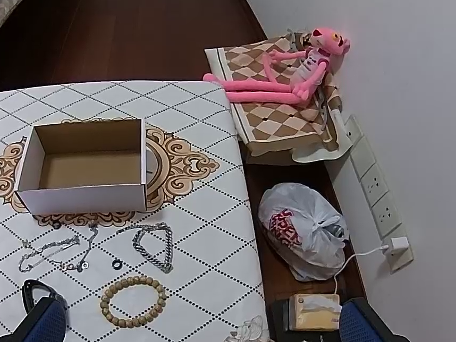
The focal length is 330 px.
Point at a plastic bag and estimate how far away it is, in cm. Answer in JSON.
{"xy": [306, 230], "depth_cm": 79.5}
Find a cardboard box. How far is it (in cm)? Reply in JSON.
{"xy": [76, 165], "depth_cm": 50.2}
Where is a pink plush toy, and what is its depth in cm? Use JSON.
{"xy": [327, 45], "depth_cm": 81.5}
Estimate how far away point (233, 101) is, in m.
0.95
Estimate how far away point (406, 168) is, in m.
0.65
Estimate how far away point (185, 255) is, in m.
0.45
